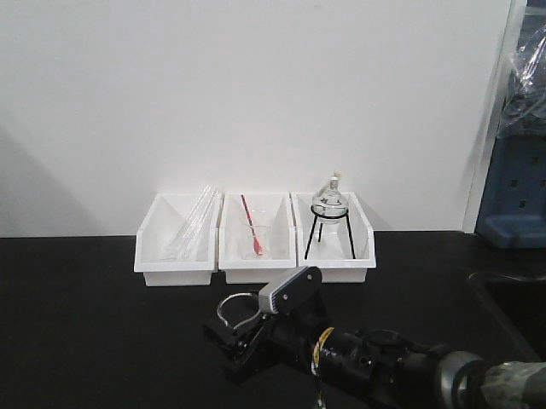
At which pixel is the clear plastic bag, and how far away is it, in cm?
(524, 108), 85.9 cm
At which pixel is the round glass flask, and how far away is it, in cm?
(330, 205), 91.5 cm
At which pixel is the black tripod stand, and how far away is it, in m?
(347, 212), 0.968 m
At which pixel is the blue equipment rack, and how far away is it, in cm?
(515, 218), 102.8 cm
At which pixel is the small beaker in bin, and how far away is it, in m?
(264, 234), 0.993 m
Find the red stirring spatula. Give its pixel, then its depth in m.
(258, 250), 0.954 m
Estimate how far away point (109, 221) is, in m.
1.038
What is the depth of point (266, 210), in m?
1.017
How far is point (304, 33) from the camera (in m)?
0.873
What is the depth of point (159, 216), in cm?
99.0
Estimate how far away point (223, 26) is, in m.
0.862
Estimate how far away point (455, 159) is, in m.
1.007
